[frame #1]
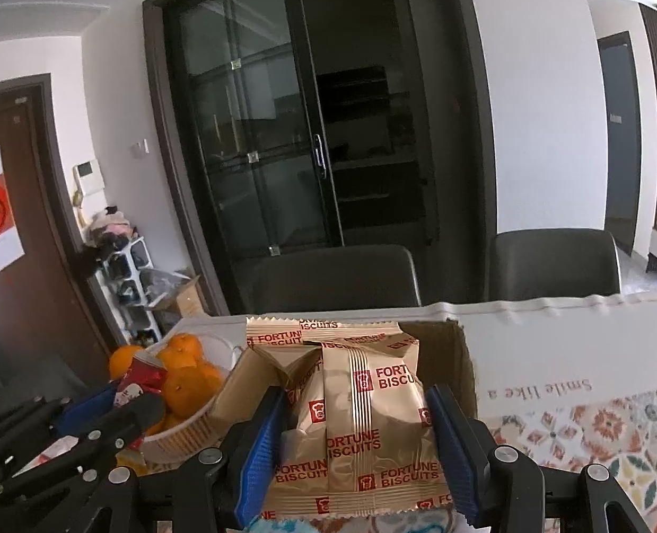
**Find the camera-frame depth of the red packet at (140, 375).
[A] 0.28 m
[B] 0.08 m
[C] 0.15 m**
[C]

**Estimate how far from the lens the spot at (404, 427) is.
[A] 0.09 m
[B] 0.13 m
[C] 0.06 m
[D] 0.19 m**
[A]

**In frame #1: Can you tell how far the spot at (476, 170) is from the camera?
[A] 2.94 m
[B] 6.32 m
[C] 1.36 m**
[C]

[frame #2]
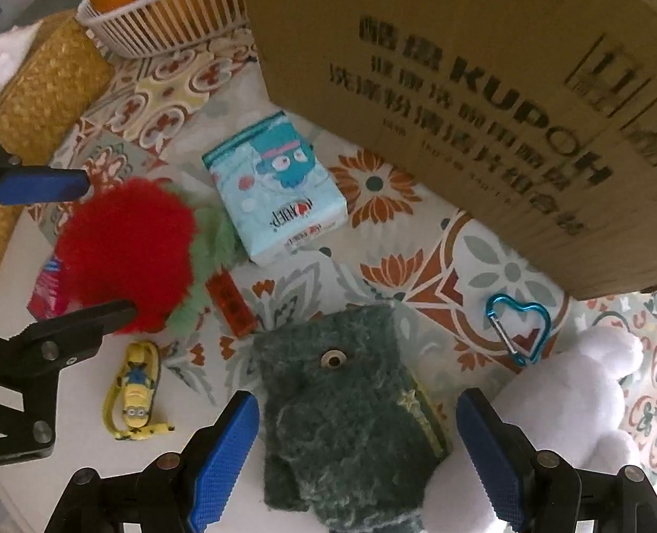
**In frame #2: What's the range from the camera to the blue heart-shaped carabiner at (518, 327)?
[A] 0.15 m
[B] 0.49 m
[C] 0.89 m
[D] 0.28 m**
[A]

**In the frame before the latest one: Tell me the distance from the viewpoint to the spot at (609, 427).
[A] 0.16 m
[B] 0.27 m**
[B]

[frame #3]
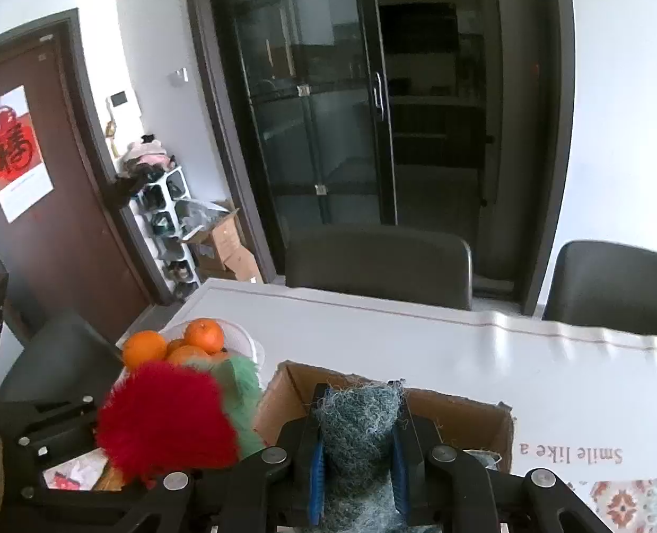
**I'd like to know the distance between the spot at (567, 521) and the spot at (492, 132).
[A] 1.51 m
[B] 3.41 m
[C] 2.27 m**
[A]

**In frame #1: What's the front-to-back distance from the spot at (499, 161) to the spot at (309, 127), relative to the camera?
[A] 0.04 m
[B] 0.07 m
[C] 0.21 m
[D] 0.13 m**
[C]

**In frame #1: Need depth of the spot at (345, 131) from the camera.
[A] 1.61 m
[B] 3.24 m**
[A]

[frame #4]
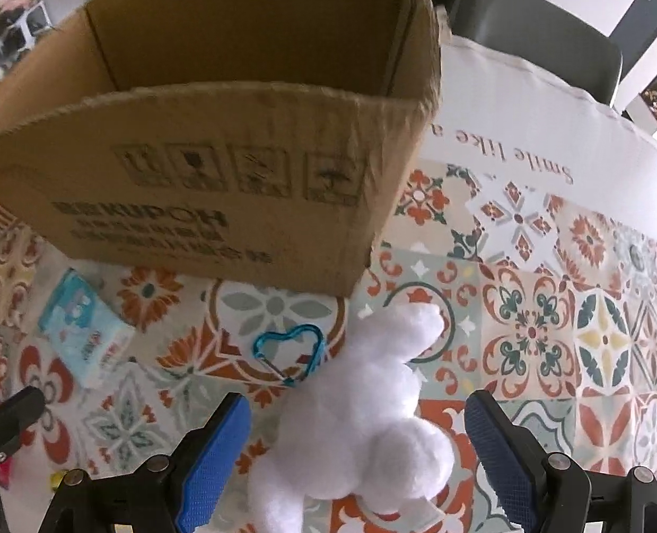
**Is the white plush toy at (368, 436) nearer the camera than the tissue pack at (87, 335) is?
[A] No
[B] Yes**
[B]

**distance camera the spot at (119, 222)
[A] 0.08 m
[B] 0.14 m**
[B]

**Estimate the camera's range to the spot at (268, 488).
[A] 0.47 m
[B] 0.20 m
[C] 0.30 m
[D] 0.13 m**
[D]

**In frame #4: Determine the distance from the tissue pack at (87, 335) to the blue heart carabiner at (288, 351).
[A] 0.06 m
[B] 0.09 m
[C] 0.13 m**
[C]

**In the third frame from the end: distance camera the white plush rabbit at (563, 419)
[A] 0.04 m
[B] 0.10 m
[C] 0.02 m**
[B]

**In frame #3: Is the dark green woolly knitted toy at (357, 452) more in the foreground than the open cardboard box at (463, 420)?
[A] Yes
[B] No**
[A]

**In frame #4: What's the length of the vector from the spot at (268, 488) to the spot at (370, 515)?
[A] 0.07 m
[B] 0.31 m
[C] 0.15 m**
[A]

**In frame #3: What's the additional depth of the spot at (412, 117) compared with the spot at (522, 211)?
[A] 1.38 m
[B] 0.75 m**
[A]

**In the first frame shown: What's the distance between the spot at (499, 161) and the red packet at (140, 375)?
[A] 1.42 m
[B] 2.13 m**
[A]

